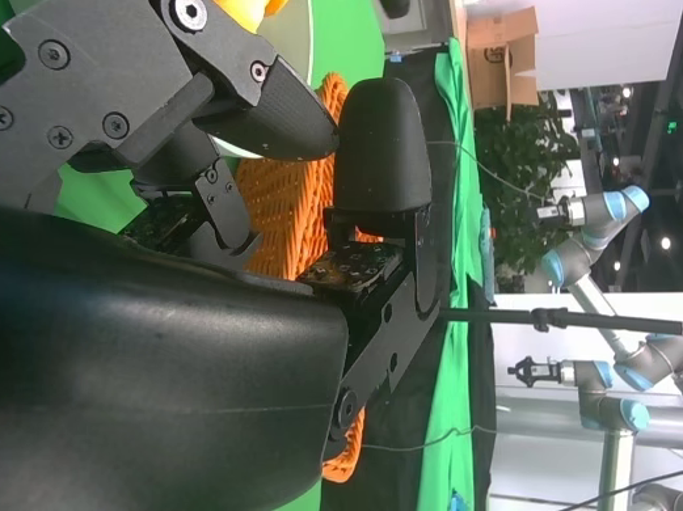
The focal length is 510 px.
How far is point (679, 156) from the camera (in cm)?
559.6
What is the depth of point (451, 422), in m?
0.913
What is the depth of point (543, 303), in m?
2.082
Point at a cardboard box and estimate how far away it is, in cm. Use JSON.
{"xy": [500, 42], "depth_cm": 244.5}
